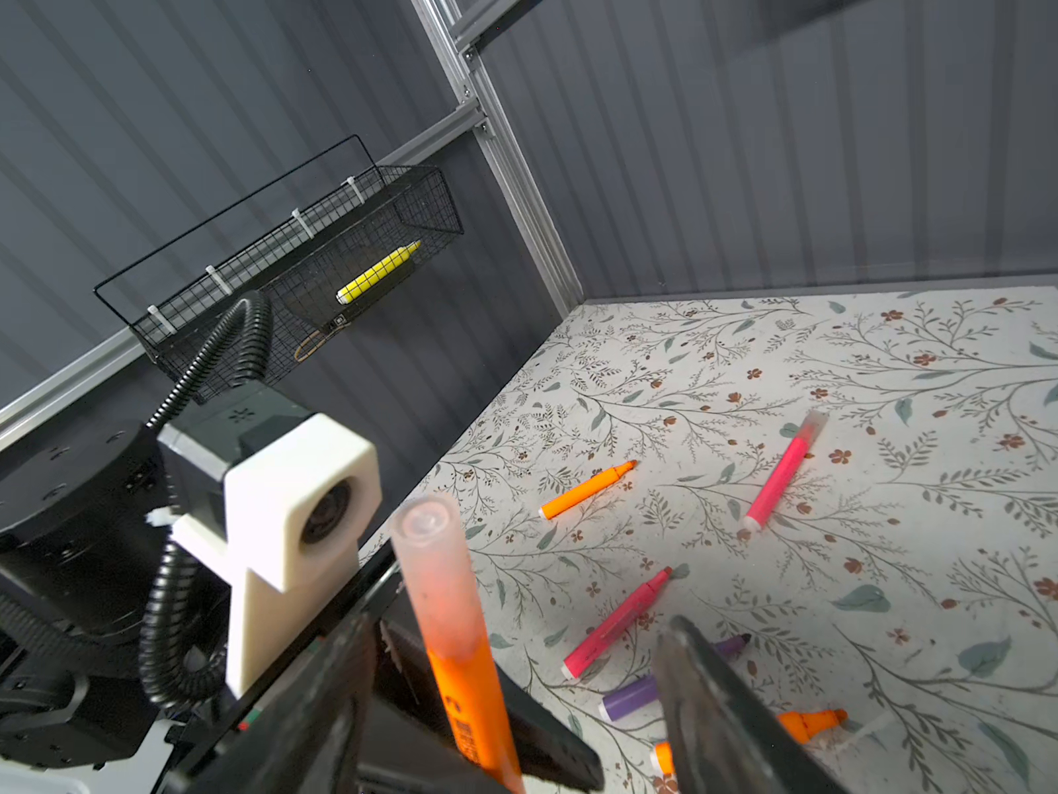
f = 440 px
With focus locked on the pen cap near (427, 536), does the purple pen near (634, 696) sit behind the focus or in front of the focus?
behind the focus
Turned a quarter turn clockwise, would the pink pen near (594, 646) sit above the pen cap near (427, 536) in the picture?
no
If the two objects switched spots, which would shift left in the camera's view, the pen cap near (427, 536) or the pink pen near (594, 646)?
the pink pen
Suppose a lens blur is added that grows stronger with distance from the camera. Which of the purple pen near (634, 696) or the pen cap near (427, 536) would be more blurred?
the purple pen
